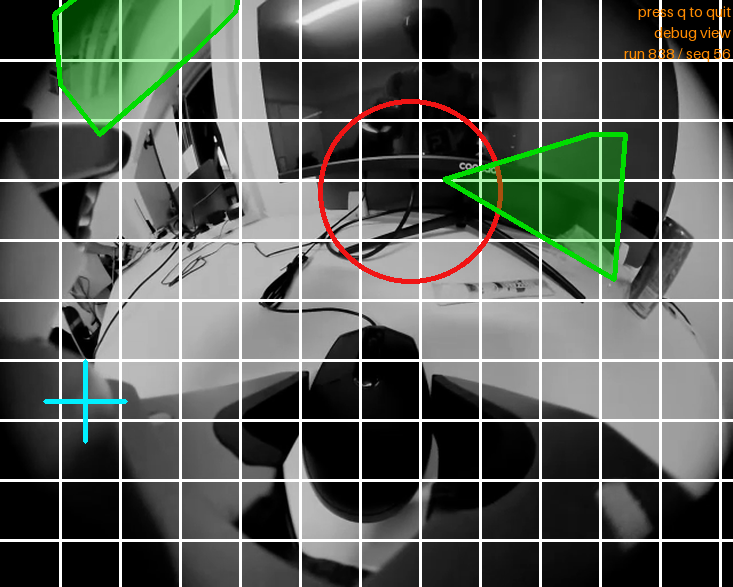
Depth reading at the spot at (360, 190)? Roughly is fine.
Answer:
32 cm
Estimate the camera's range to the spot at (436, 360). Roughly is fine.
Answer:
11 cm
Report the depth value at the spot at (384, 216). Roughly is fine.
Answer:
33 cm
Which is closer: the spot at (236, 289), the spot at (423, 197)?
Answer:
the spot at (236, 289)
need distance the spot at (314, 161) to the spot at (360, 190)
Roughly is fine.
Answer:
12 cm
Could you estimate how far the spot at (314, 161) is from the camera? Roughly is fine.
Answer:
22 cm
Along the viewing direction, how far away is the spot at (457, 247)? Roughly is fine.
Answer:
23 cm
